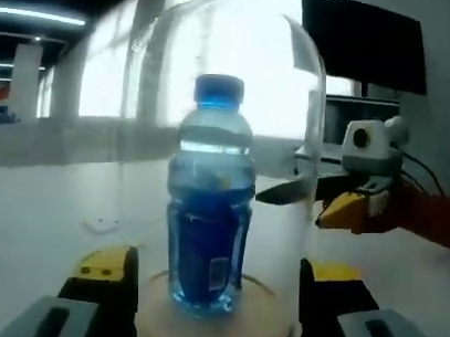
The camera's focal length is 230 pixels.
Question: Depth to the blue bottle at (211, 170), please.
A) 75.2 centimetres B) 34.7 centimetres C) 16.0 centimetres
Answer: C)

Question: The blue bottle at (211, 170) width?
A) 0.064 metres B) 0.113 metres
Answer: A)

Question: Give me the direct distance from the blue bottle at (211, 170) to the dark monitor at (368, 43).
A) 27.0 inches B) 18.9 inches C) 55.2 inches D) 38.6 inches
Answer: D)

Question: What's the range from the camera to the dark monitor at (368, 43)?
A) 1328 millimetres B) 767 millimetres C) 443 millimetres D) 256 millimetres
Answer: B)

